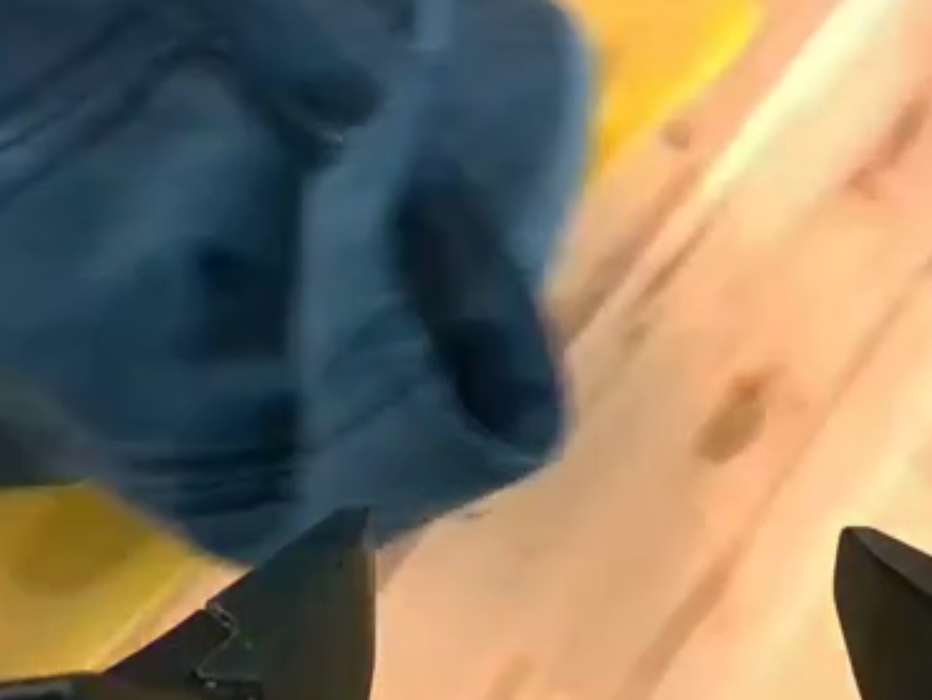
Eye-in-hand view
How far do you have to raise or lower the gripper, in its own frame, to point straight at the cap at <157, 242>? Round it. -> You'd move 4 cm up.
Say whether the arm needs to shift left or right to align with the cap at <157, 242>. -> The cap at <157, 242>? left.
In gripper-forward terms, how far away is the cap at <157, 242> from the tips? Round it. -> 5 cm in the pointing direction.
